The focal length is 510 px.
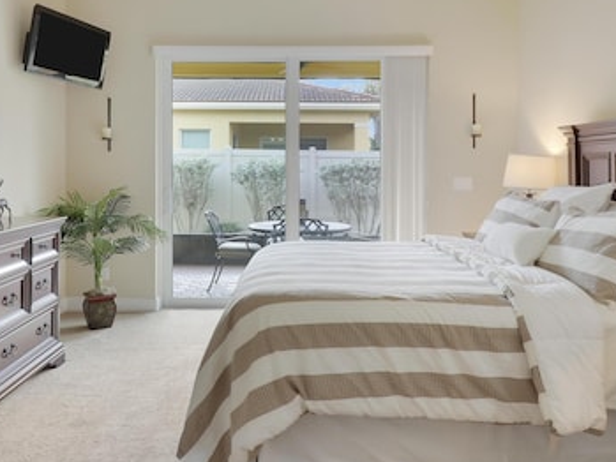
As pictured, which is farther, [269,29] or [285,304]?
[269,29]

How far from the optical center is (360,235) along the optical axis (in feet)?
16.0

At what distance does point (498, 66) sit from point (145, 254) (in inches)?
141

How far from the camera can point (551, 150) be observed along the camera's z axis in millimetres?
4054

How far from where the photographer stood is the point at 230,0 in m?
4.39

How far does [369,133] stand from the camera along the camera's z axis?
4720 mm

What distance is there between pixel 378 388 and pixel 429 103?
3210 millimetres

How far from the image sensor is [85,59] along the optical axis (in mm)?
4094

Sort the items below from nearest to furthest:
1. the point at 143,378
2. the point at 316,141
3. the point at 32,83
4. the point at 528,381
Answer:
the point at 528,381
the point at 143,378
the point at 32,83
the point at 316,141

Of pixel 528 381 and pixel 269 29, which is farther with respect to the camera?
pixel 269 29

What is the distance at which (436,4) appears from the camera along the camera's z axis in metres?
4.43

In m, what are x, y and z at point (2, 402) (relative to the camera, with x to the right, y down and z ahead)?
(-1.72, 0.95, 2.91)

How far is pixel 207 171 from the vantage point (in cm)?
478

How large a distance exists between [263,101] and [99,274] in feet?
6.84

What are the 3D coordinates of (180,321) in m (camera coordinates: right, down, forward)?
(-1.09, 0.76, 4.42)

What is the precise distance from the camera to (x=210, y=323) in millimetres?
4377

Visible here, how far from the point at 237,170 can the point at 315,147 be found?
0.76 metres

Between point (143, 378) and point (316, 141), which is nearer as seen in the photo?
point (143, 378)

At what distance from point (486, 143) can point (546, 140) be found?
0.59 m

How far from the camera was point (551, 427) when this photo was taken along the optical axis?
6.24 ft

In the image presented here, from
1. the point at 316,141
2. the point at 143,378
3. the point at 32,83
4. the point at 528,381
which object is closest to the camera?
the point at 528,381

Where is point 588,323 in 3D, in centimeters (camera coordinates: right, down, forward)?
(103, 33, 198)

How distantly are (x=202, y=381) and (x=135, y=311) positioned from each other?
282 cm
